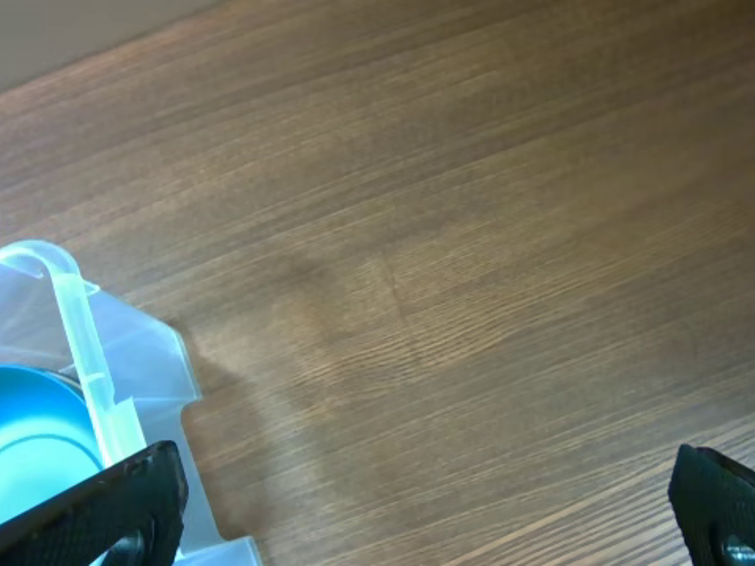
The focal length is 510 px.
Looking down the gripper's axis, the fingertips are behind the container located at column 30, row 316 by 20.0 centimetres.
The blue bowl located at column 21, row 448 sits 40.8 centimetres from the gripper's fingertips.
Relative to the end effector, the container located at column 30, row 316 falls on the left.
